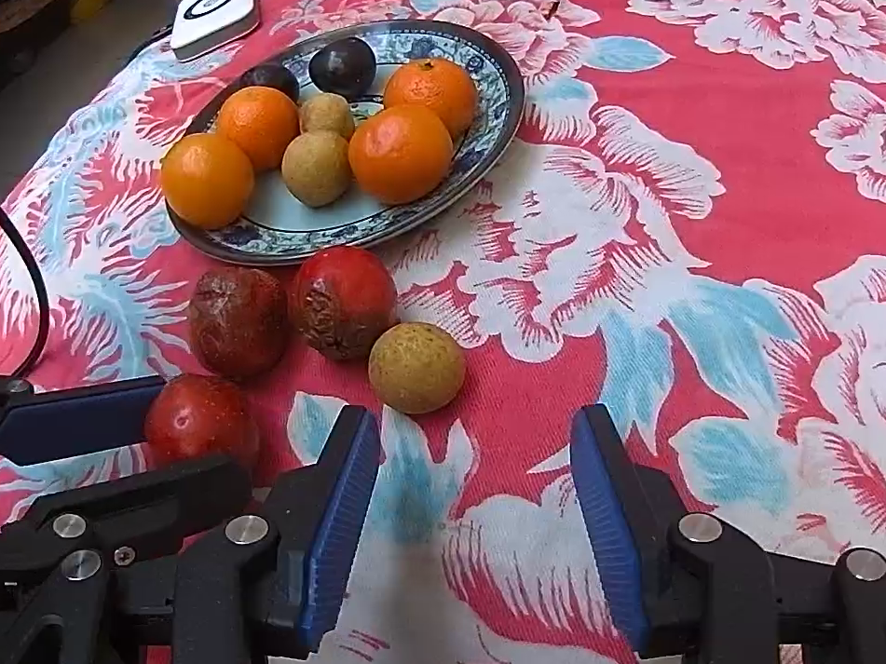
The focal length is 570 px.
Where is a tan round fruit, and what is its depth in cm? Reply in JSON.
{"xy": [416, 363], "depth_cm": 13.6}
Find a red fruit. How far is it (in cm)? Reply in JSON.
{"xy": [344, 296], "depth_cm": 14.4}
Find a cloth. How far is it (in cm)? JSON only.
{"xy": [779, 221], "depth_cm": 17.0}
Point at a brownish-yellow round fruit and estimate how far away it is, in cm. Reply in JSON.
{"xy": [323, 111], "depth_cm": 20.1}
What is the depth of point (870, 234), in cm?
16.1
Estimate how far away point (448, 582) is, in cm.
12.0
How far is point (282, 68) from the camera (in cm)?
23.4
